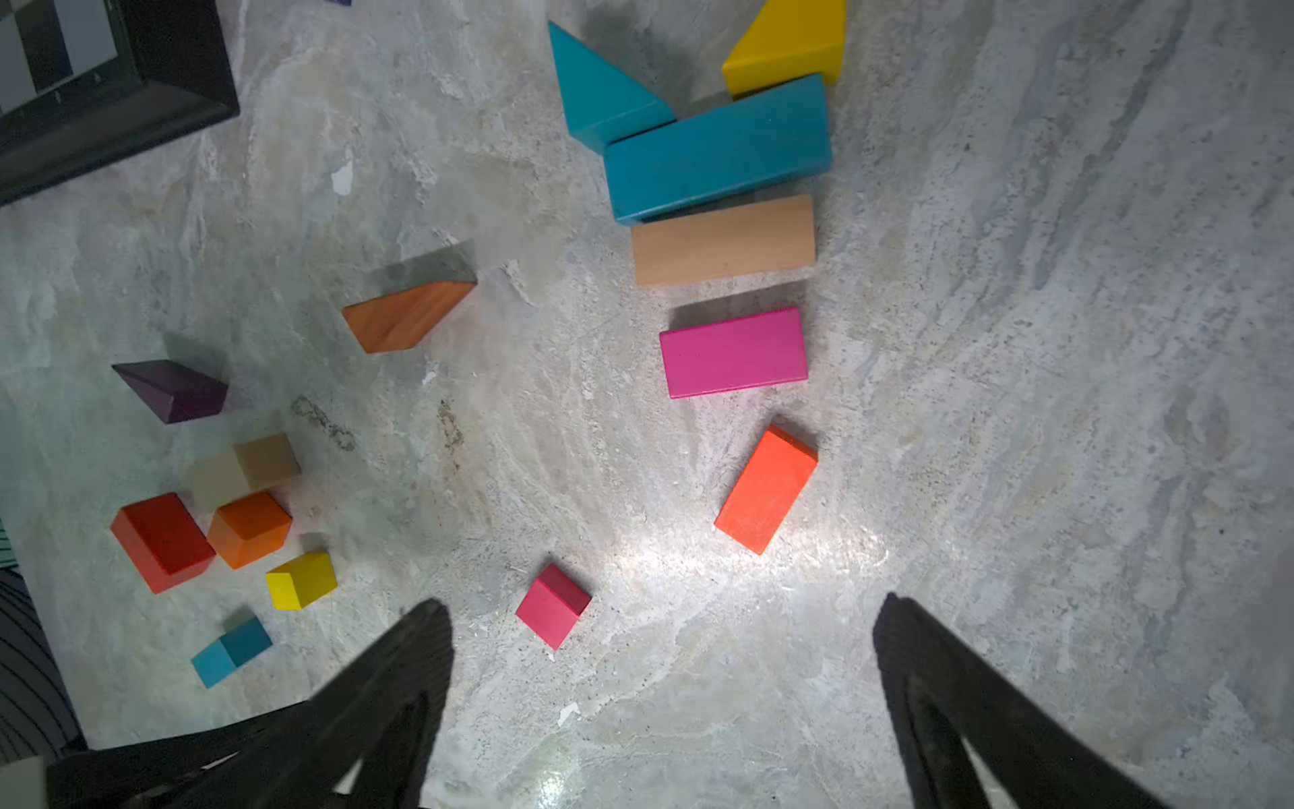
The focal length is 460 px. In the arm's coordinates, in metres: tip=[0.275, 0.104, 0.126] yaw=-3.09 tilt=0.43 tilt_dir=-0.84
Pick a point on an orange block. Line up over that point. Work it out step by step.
Orange block: pixel (764, 489)
Where the gripper would land: (731, 487)
Gap right in the image ≈ 0.014 m
Gap up in the image ≈ 0.001 m
Image right, in the arm's axes = (cos(yaw), sin(yaw)) = (cos(-3.09), sin(-3.09)) = (-0.999, -0.052)
Image up, in the arm's axes = (-sin(yaw), cos(yaw)) = (0.052, -0.999)
Move = gap right · image right + gap up · image up = 0.014 · (-0.999, -0.052) + 0.001 · (0.052, -0.999) = (-0.014, -0.002) m
Goal = tip + move = (0.275, 0.104) + (-0.014, -0.002) = (0.261, 0.102) m
Length of the move = √((-0.014)² + (-0.002)²) = 0.014 m
Lined up to begin with (within 0.02 m)? 0.014 < 0.02, so yes
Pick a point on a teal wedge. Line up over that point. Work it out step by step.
Teal wedge: pixel (601, 94)
Where the gripper would land: (731, 487)
Gap right in the image ≈ -0.052 m
Gap up in the image ≈ 0.150 m
Image right, in the arm's axes = (cos(yaw), sin(yaw)) = (cos(-3.09), sin(-3.09)) = (-0.999, -0.052)
Image up, in the arm's axes = (-sin(yaw), cos(yaw)) = (0.052, -0.999)
Move = gap right · image right + gap up · image up = -0.052 · (-0.999, -0.052) + 0.150 · (0.052, -0.999) = (0.060, -0.147) m
Goal = tip + move = (0.275, 0.104) + (0.060, -0.147) = (0.335, -0.043) m
Length of the move = √(0.060² + (-0.147)²) = 0.159 m
Lined up to begin with (within 0.02 m)? 0.159 ≥ 0.02, so no
